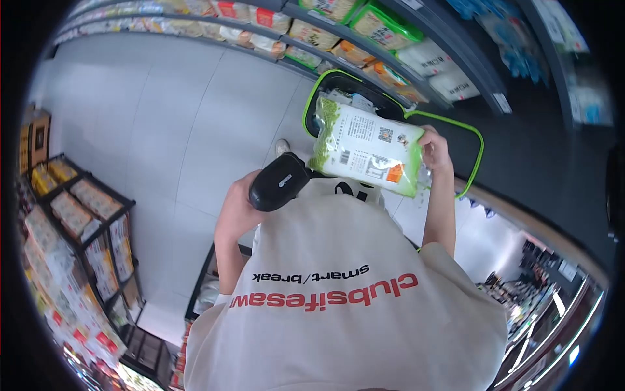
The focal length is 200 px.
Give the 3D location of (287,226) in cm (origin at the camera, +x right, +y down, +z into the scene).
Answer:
(-5.5, 6.3, 34.9)

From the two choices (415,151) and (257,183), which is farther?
(415,151)

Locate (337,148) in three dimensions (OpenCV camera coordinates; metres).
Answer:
(0.034, -0.072, 0.337)

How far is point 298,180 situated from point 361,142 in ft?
0.409

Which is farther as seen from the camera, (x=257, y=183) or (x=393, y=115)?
(x=393, y=115)

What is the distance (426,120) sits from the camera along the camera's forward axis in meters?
1.006

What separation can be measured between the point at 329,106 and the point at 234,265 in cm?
33.1

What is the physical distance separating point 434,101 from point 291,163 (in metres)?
0.826

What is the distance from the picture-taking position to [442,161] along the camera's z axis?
34.0 centimetres

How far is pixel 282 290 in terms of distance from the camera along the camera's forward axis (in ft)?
0.752

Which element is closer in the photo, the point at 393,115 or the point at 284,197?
the point at 284,197

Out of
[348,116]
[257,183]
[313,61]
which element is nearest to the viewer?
[257,183]

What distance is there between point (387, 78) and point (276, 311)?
950mm

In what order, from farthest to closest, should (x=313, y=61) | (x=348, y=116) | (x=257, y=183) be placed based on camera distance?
1. (x=313, y=61)
2. (x=348, y=116)
3. (x=257, y=183)

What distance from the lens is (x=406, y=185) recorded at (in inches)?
13.65

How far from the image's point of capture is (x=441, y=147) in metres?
0.323

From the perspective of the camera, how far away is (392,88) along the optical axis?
0.891 metres

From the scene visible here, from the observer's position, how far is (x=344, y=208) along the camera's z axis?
1.211ft

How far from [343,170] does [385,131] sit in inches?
4.03

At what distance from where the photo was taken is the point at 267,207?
0.960 ft

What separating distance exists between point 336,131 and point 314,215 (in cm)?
15.5

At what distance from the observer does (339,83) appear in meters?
1.017

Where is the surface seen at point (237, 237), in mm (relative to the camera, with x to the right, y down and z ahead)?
(-133, 76, 303)
